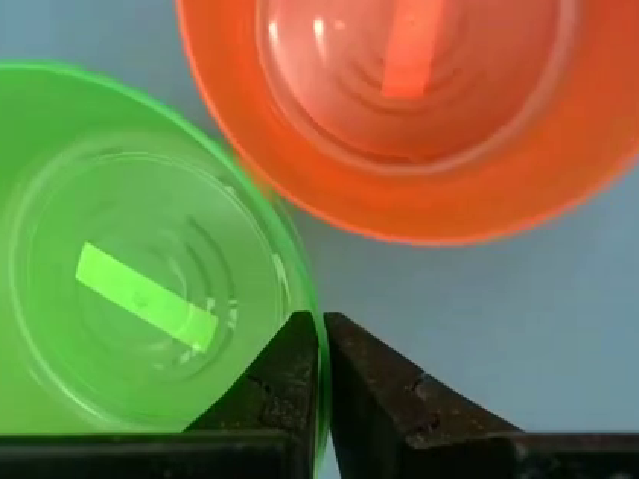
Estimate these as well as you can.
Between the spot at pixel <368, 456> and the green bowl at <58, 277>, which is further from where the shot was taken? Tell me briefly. The green bowl at <58, 277>, I'd say.
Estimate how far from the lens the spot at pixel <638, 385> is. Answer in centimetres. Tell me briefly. Its depth is about 22cm.
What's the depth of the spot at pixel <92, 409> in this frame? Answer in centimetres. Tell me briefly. I'd estimate 15cm.
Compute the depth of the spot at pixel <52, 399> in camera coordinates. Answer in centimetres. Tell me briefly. Approximately 15cm.
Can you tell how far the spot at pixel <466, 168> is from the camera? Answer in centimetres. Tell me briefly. Somewhere near 16cm.
